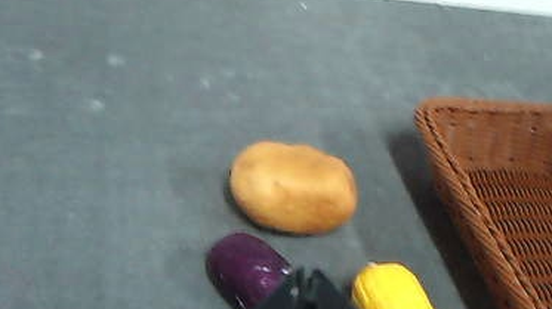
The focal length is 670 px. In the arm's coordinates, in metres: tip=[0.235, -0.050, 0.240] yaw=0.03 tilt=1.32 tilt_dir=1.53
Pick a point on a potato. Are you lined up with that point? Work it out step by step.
Potato: pixel (292, 188)
Spot straight below the gripper: below the picture
Gap right in the picture ≈ 0.033 m
Gap up in the picture ≈ 0.259 m
Picture right, in the arm's axes = (cos(yaw), sin(yaw)) = (cos(0.03), sin(0.03)) = (1.000, 0.030)
Picture up, in the arm's axes = (-sin(yaw), cos(yaw)) = (-0.030, 1.000)
Move = gap right × picture right + gap up × picture up = 0.033 × (1.000, 0.030) + 0.259 × (-0.030, 1.000) = (0.025, 0.260) m
New position = tip + move = (0.235, -0.050) + (0.025, 0.260) = (0.260, 0.210) m
Length of the move = √(0.025² + 0.260²) = 0.261 m
Lined up (within 0.02 m)? 0.261 ≥ 0.02, so no
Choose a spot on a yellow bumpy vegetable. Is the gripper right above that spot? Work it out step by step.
Yellow bumpy vegetable: pixel (391, 299)
Spot straight below the gripper: below the picture
Gap right in the picture ≈ 0.098 m
Gap up in the picture ≈ 0.186 m
Picture right, in the arm's axes = (cos(yaw), sin(yaw)) = (cos(0.03), sin(0.03)) = (1.000, 0.030)
Picture up, in the arm's axes = (-sin(yaw), cos(yaw)) = (-0.030, 1.000)
Move = gap right × picture right + gap up × picture up = 0.098 × (1.000, 0.030) + 0.186 × (-0.030, 1.000) = (0.092, 0.189) m
New position = tip + move = (0.235, -0.050) + (0.092, 0.189) = (0.327, 0.139) m
Length of the move = √(0.092² + 0.189²) = 0.210 m
Lined up (within 0.02 m)? 0.210 ≥ 0.02, so no
